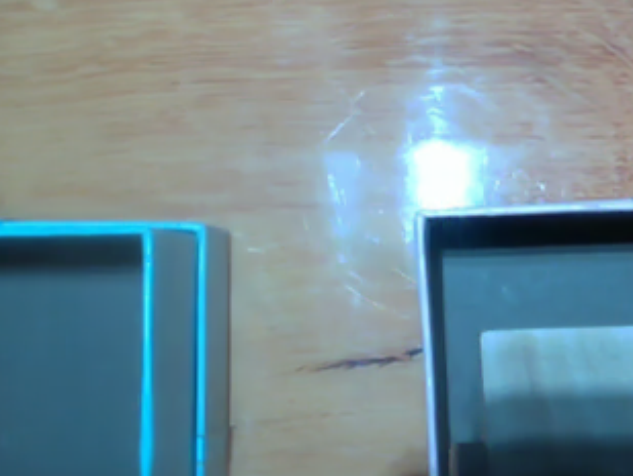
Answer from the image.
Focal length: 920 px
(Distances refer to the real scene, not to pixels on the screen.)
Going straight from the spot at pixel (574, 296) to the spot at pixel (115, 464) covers 177 mm.
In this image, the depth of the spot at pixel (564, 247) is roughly 328 mm.
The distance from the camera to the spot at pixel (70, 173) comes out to 366 mm.
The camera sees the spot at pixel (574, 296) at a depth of 326 mm.
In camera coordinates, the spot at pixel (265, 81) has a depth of 357 mm.
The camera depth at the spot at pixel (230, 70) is 359 mm.
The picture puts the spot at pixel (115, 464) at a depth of 351 mm.
